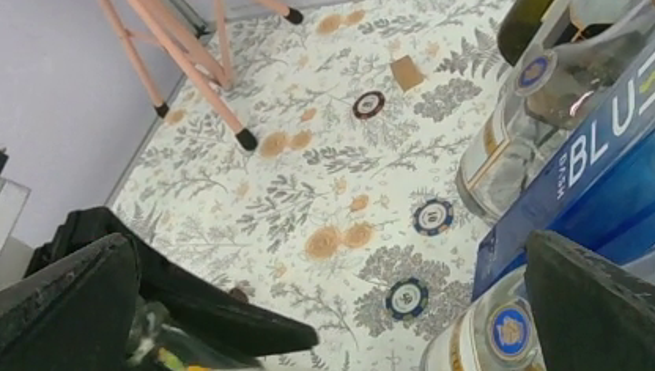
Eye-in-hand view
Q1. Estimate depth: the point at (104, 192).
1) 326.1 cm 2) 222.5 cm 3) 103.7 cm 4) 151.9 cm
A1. 3

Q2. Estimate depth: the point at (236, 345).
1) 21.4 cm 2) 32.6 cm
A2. 2

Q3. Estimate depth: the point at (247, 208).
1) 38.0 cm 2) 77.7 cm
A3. 2

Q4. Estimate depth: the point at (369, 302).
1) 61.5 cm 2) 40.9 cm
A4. 1

